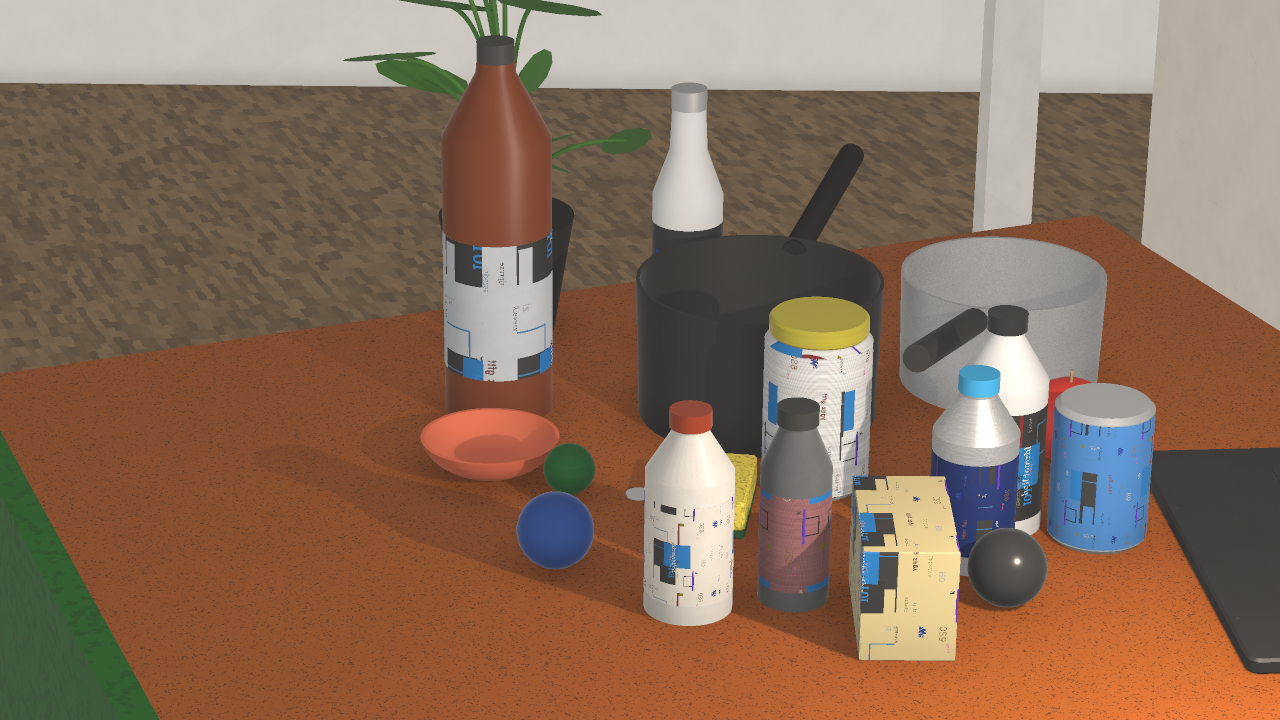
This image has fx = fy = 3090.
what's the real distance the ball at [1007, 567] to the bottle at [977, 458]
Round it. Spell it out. nine centimetres
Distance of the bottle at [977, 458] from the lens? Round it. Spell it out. two hundred twenty-two centimetres
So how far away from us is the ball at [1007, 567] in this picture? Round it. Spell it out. two hundred eighteen centimetres
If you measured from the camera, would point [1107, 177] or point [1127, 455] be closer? point [1127, 455]
